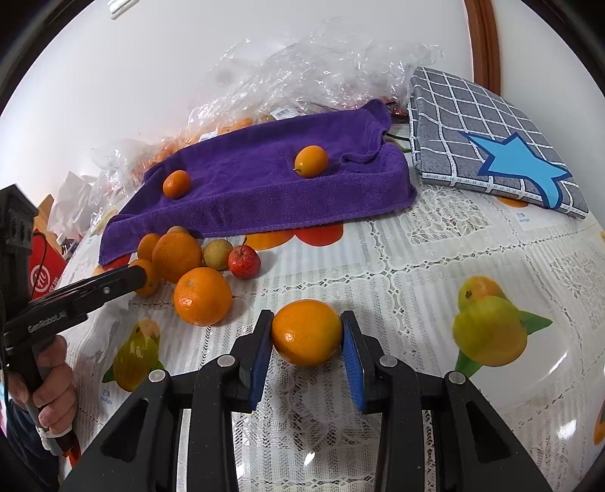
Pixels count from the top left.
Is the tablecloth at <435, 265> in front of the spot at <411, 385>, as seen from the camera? no
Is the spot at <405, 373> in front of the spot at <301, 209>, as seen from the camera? yes
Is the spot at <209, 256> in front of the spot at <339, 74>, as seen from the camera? yes
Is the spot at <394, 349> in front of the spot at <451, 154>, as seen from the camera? yes
